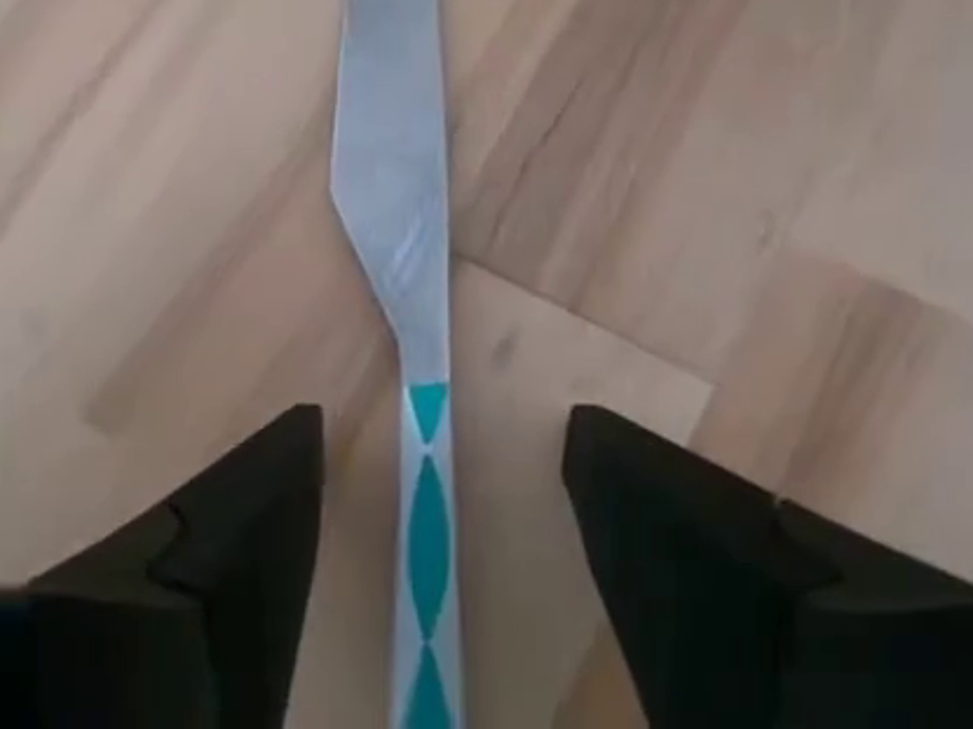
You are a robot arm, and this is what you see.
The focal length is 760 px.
How far are the tips of the gripper jaws from the teal-patterned handle at (x=425, y=554)?
Answer: I'd put it at 1.7 centimetres.
Give me the in-plane correction for aiming the gripper at the silver blade at (x=392, y=144).
Answer: Move the gripper 0.9 centimetres to the left and 4.1 centimetres up.
